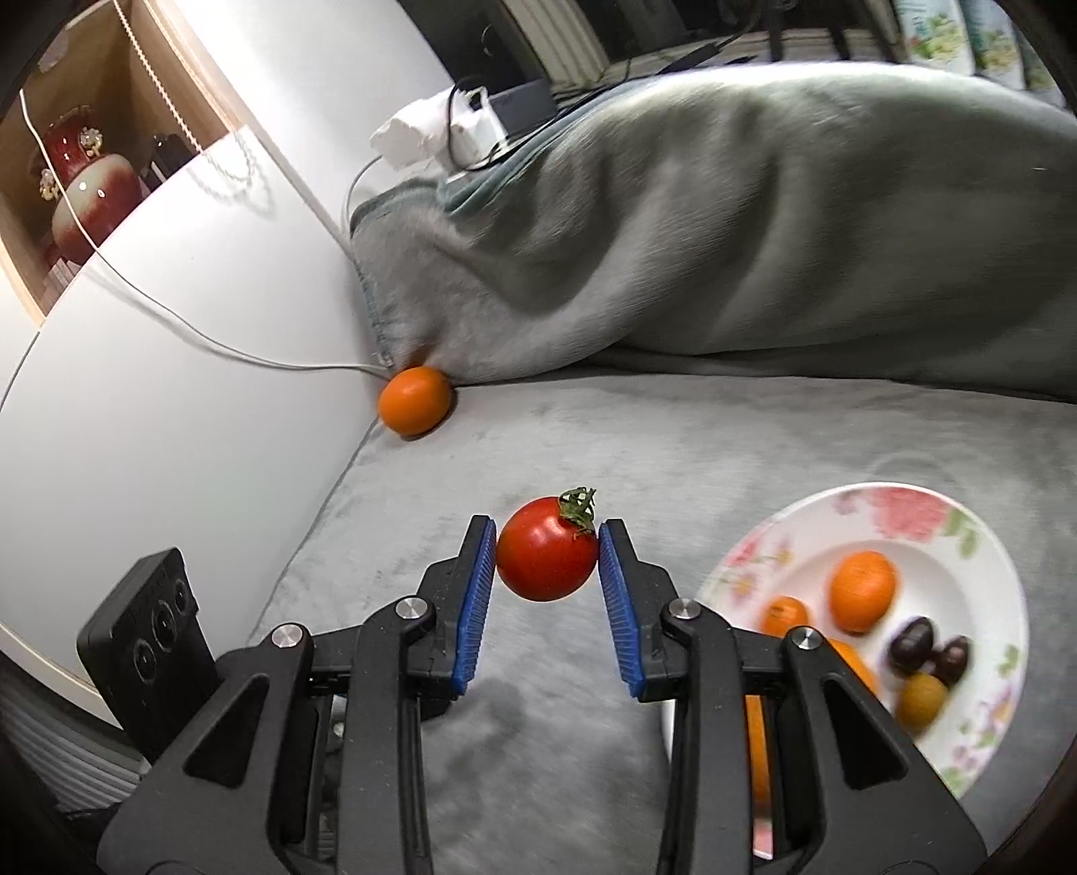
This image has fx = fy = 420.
<question>At a constant speed, which of the orange seen at (417, 399) or the tomato seen at (547, 545) would the camera reach later if heading straight for it?</question>
<answer>the orange</answer>
<question>Would the orange seen at (417, 399) need a longer hook than the tomato seen at (547, 545) to pull it in to the camera?</question>
<answer>yes</answer>
